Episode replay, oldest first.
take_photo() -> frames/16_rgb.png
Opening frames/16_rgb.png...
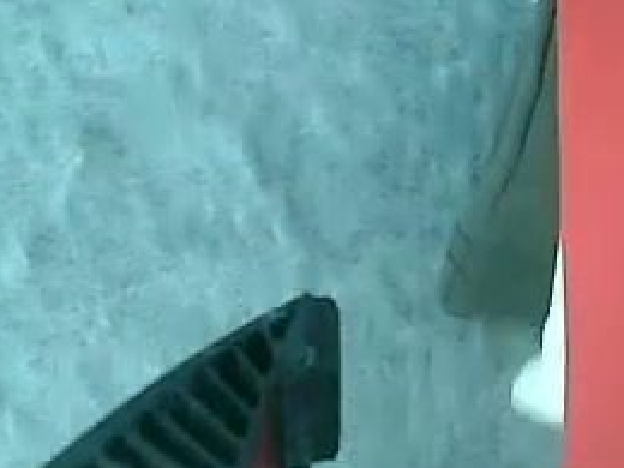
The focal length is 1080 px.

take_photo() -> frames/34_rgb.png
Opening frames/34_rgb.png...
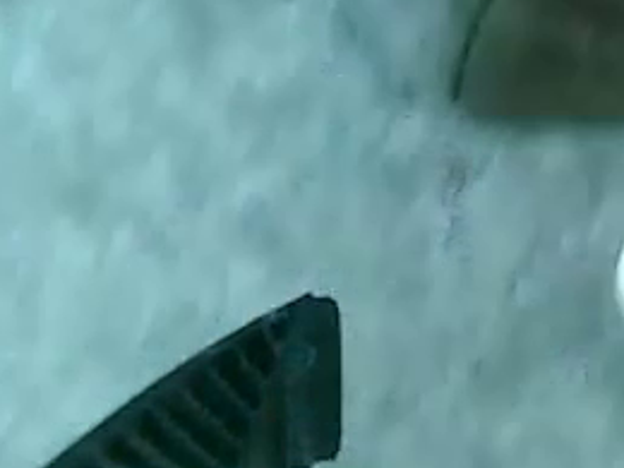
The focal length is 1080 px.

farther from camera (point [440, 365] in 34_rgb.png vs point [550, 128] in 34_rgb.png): Point [440, 365] in 34_rgb.png
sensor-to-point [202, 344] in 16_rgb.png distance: 25.7cm
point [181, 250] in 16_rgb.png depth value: 25.0cm
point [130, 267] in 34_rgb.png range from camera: 14.8cm
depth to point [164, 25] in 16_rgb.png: 23.4cm
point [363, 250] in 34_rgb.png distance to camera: 13.9cm
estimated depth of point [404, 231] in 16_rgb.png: 24.5cm
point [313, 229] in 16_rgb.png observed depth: 24.6cm
